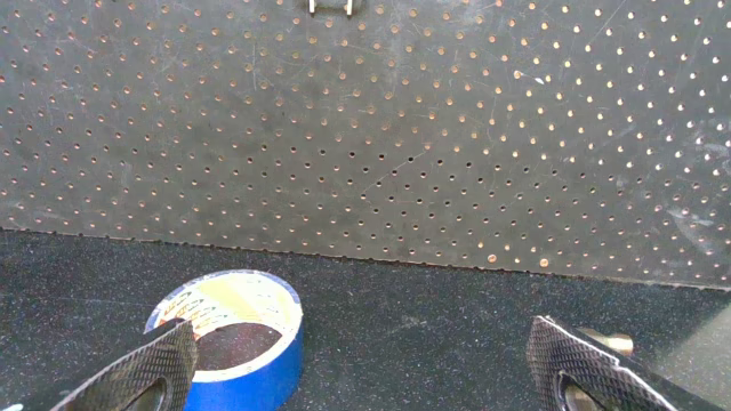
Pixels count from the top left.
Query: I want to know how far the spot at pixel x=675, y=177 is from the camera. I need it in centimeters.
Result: 32.6cm
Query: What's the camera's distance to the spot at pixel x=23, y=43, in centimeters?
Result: 30.1cm
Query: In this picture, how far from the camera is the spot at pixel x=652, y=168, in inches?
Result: 12.7in
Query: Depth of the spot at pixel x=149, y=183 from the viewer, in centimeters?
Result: 34.4cm
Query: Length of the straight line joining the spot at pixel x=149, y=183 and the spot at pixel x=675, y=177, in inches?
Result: 18.6in
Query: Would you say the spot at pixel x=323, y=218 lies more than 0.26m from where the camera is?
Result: yes
